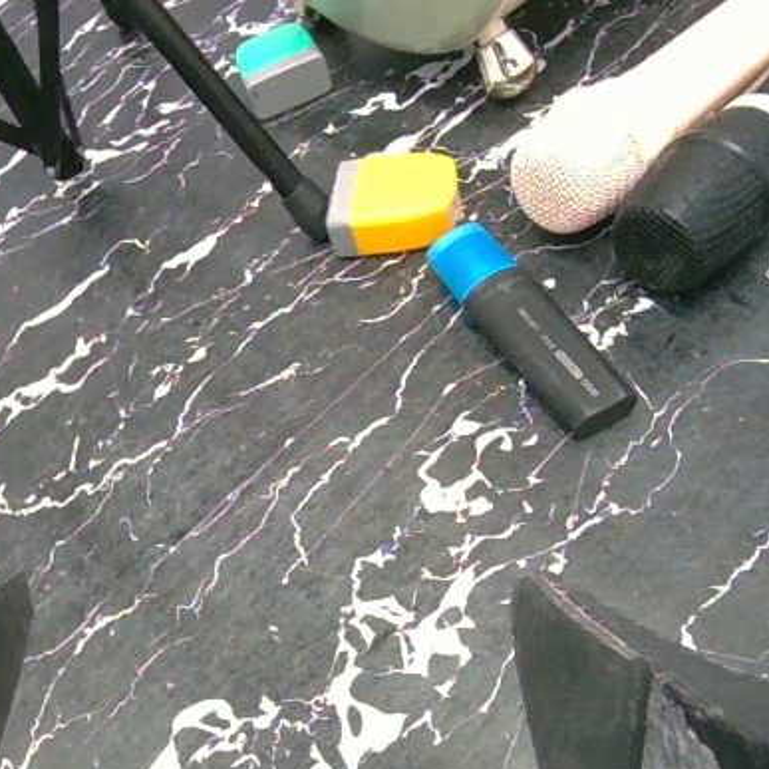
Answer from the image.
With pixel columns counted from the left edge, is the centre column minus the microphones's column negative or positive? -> negative
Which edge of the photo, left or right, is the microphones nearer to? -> right
